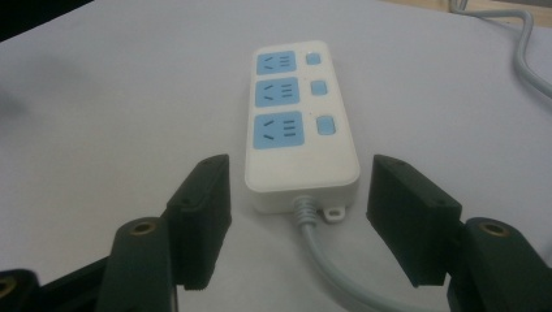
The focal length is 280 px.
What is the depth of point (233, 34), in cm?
35.8
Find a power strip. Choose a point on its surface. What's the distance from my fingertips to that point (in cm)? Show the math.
Where the fingertips would meet: pixel (297, 172), depth ≈ 11.2 cm
Power strip: pixel (301, 160), depth ≈ 17.7 cm
Forward = object depth - fingertip depth = 17.7 - 11.2 = 6.5 cm
Right of the fingertips ≈ 0.7 cm
Down from the fingertips ≈ -0.4 cm
Total distance = √(forward² + right² + down²) = √(6.5² + 0.7² + (-0.4)²) = 6.5 cm
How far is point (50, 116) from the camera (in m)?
0.293
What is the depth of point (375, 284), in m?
0.154
